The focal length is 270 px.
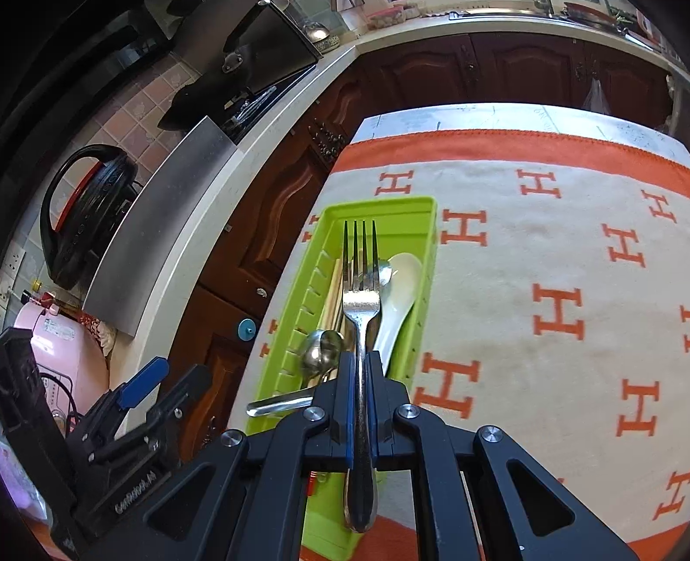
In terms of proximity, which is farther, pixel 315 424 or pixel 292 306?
pixel 292 306

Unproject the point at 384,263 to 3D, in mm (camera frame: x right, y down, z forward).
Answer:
(36, -16, 244)

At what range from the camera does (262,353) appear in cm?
28.3

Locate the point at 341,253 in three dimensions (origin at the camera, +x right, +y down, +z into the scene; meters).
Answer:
(-0.004, -0.029, 0.294)

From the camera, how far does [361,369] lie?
0.374 ft

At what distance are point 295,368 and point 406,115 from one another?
1.458ft

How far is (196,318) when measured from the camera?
0.337 metres

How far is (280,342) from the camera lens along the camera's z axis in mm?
225

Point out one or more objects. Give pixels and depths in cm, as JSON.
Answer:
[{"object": "orange-and-white cloth", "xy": [541, 258], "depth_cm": 19.0}, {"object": "metal fork", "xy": [361, 302], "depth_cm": 14.8}]

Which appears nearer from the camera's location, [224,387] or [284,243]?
[224,387]

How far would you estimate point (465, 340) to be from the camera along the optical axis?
0.194m

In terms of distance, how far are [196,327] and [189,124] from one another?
546 mm

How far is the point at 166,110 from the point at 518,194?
106.7cm

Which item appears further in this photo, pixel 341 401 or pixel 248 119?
pixel 248 119

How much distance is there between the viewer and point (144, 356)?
248 mm

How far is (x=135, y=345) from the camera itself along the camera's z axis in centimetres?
26.5

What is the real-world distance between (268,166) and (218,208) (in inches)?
5.63

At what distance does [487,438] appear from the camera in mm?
59
